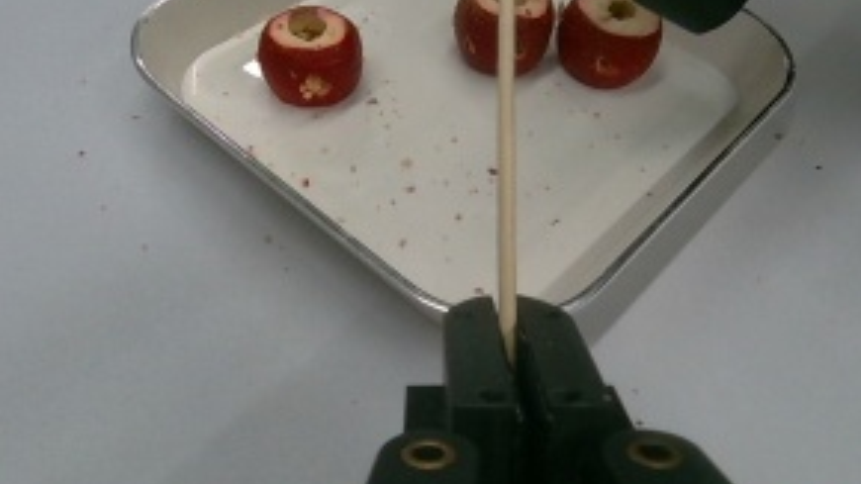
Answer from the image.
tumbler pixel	Not in this picture
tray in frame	YES
